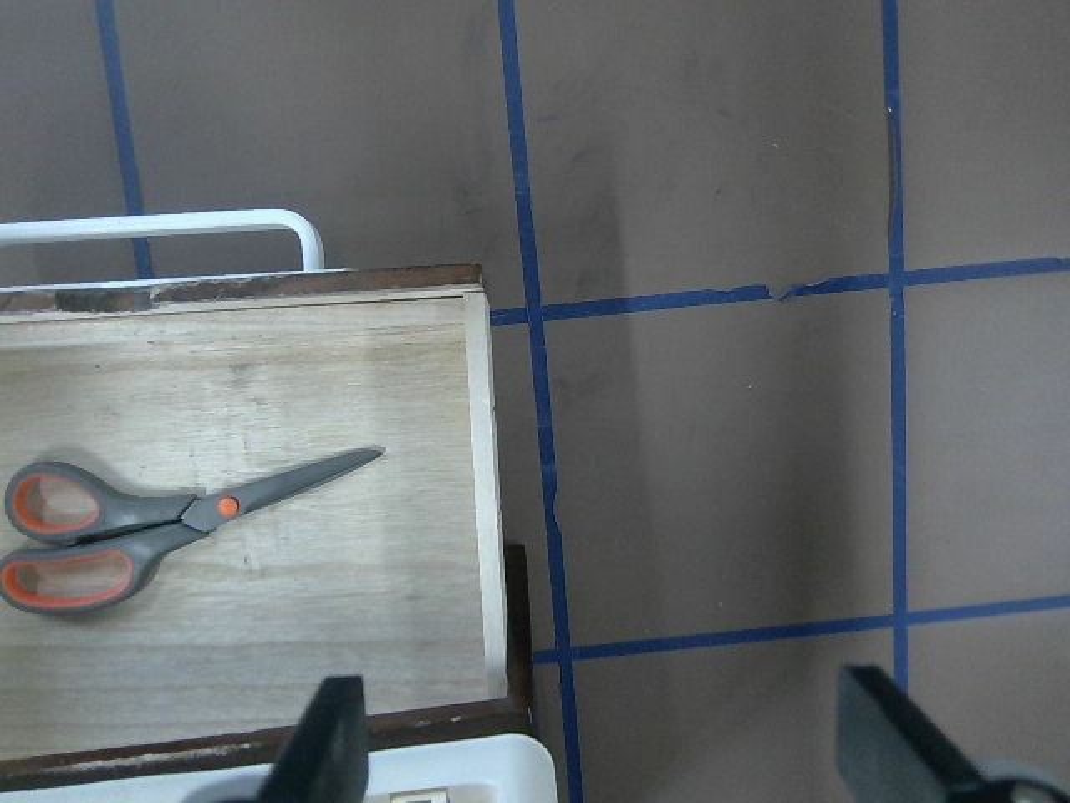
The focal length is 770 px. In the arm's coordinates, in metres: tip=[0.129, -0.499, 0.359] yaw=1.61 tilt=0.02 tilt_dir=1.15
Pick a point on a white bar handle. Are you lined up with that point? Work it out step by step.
White bar handle: at (236, 218)
Spot straight below the gripper: (549, 435)
Gap right in the image ≈ -0.147 m
Gap up in the image ≈ 0.125 m
Image right, in the arm's axes = (cos(yaw), sin(yaw)) = (cos(1.61), sin(1.61)) = (-0.039, 0.999)
Image up, in the arm's axes = (-sin(yaw), cos(yaw)) = (-0.999, -0.039)
Move = gap right × image right + gap up × image up = -0.147 × (-0.039, 0.999) + 0.125 × (-0.999, -0.039) = (-0.119, -0.152) m
Target = tip + move = (0.129, -0.499) + (-0.119, -0.152) = (0.010, -0.651) m
Length of the move = √((-0.119)² + (-0.152)²) = 0.193 m
Lined up (within 0.02 m)? 0.193 ≥ 0.02, so no
